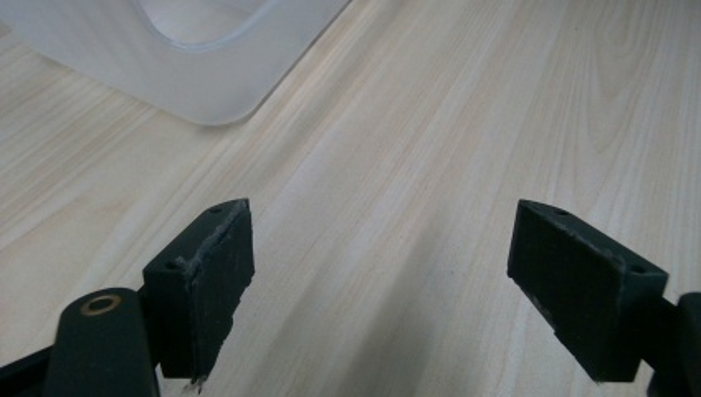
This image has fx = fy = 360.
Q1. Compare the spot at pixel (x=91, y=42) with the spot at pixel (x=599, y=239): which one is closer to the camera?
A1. Of the spot at pixel (x=91, y=42) and the spot at pixel (x=599, y=239), the shallower in depth is the spot at pixel (x=599, y=239).

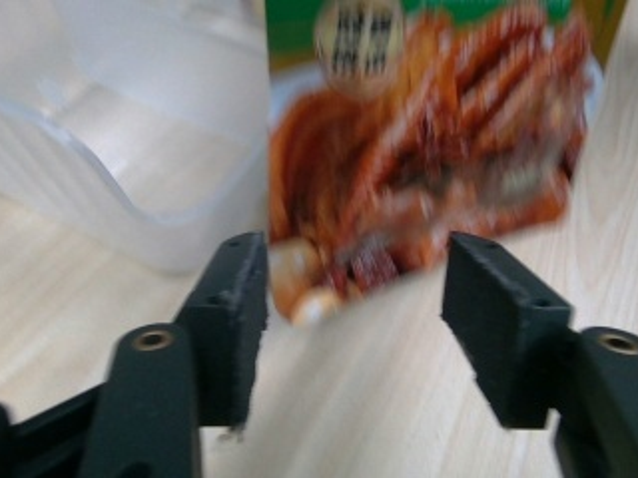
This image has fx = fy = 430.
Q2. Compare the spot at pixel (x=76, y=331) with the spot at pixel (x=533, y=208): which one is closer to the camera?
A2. Of the spot at pixel (x=76, y=331) and the spot at pixel (x=533, y=208), the shallower in depth is the spot at pixel (x=76, y=331).

